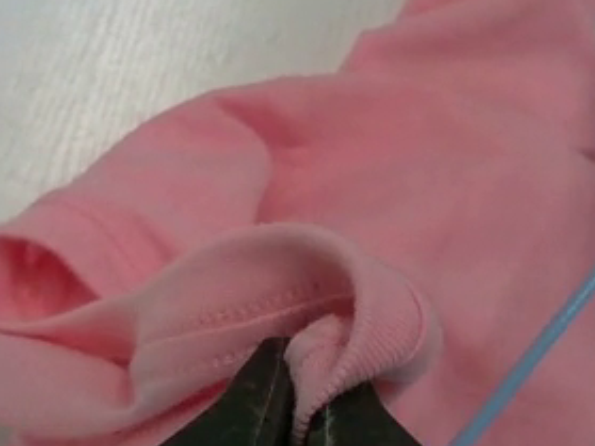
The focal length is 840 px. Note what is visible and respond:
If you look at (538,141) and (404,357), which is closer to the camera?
(404,357)

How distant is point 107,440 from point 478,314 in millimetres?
116

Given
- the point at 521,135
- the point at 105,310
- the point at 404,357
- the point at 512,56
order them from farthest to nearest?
1. the point at 512,56
2. the point at 521,135
3. the point at 105,310
4. the point at 404,357

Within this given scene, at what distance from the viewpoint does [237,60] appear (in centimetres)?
29.8

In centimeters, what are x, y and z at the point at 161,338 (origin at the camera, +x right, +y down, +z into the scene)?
(-2.7, 2.3, 16.7)

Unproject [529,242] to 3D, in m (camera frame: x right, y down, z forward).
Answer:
(0.074, 0.006, 0.261)

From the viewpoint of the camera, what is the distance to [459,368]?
0.241 meters

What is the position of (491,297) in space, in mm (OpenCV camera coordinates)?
(59, 23, 251)

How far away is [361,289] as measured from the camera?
133 mm

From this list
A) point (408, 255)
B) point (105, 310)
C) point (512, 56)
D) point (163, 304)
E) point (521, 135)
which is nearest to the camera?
point (163, 304)

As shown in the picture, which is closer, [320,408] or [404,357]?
[320,408]

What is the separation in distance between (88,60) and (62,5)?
0.066ft

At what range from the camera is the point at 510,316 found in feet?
0.823

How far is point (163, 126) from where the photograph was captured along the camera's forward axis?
26.4 centimetres

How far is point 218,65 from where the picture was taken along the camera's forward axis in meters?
0.296

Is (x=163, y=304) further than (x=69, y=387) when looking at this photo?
No

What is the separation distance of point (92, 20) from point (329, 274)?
178 millimetres

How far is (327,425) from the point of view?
0.325 ft

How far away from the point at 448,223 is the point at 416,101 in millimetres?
47

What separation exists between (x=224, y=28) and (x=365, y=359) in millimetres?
203

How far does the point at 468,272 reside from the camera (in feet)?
0.826

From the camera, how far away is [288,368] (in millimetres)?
125
